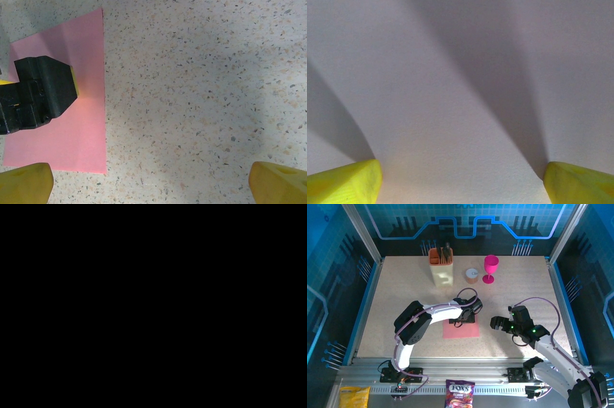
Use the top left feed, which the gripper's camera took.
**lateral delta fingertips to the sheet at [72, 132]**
3.7 inches left

